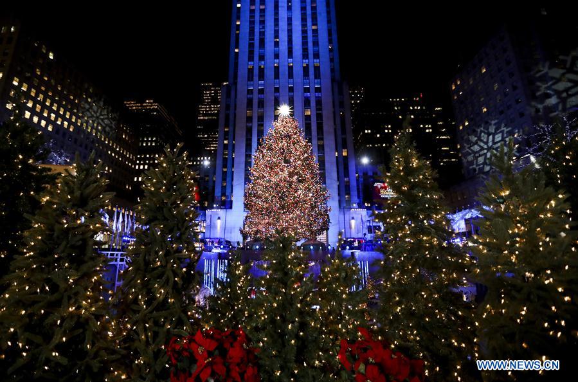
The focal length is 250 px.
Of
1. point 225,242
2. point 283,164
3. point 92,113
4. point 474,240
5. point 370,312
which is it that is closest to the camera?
point 474,240

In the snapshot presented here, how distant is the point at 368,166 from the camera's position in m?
77.2

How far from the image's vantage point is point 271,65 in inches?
1829

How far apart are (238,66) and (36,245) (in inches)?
1939

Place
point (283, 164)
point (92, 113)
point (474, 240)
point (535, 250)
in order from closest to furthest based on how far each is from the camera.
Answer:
point (535, 250), point (474, 240), point (283, 164), point (92, 113)

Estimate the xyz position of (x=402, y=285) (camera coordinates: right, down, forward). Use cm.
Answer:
(263, 218, 586)

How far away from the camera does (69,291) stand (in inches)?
166

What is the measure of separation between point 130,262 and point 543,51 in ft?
225

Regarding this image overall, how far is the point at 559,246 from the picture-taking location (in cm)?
347

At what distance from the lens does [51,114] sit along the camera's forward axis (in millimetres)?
59312

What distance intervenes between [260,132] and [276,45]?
17.4 meters

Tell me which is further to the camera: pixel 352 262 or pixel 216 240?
pixel 216 240

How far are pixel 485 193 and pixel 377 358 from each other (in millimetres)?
3605

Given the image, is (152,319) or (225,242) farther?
(225,242)

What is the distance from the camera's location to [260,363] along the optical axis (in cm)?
354

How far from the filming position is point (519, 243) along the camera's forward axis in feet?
12.4

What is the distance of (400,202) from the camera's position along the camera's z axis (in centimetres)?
675

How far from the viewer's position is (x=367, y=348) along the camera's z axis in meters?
3.36

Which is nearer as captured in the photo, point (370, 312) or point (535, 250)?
point (535, 250)

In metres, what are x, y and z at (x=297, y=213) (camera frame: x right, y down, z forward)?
(0.76, 2.03, 23.16)

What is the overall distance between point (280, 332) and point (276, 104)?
45065 millimetres

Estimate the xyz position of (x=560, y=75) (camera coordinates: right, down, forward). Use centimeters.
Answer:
(4571, -1940, 4256)

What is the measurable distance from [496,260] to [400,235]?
2.52m
